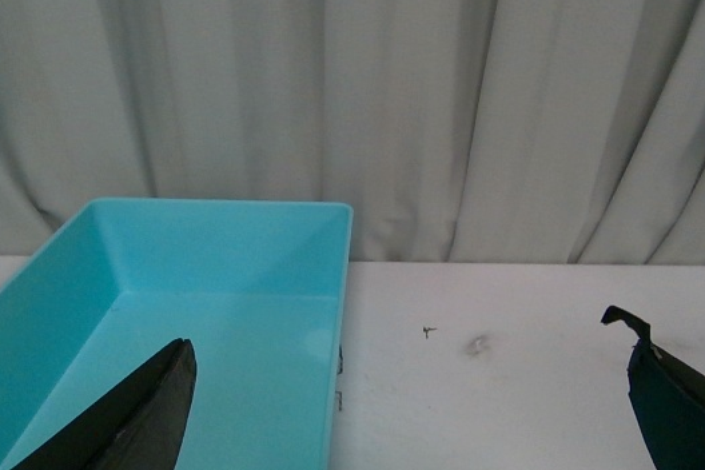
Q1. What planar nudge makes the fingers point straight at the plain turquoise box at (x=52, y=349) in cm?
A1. The offset is 24.9 cm left and 22.4 cm down.

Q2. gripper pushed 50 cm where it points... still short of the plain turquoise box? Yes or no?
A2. No.

